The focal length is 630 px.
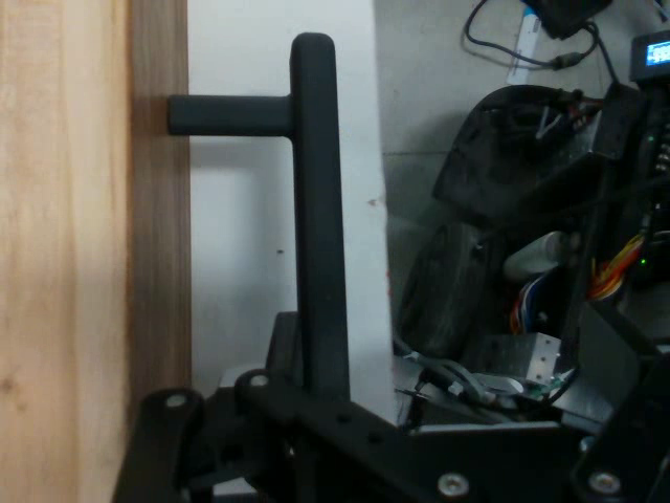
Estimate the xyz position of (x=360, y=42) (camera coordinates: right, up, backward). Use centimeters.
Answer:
(1.1, 9.0, -27.5)

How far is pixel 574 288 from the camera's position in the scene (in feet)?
1.733

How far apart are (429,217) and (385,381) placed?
0.536 metres

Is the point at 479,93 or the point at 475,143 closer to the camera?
the point at 475,143

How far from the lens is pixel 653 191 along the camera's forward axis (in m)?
0.510

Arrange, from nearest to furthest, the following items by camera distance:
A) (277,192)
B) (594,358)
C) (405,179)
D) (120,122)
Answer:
(120,122)
(594,358)
(277,192)
(405,179)

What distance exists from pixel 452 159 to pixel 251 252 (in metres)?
0.450

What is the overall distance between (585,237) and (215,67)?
0.372 metres

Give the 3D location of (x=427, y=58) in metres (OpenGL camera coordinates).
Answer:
(0.116, 0.244, -0.805)

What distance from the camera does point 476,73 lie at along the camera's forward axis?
80.8 centimetres

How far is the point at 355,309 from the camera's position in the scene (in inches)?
10.09

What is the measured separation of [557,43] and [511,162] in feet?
0.837

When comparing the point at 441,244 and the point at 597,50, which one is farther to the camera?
the point at 597,50

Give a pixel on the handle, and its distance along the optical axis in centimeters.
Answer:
(319, 210), 17.3 centimeters

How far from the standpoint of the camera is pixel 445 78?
0.803 m

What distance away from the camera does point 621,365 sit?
15.6cm

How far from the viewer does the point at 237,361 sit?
9.82 inches

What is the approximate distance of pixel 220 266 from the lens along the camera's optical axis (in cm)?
25.5
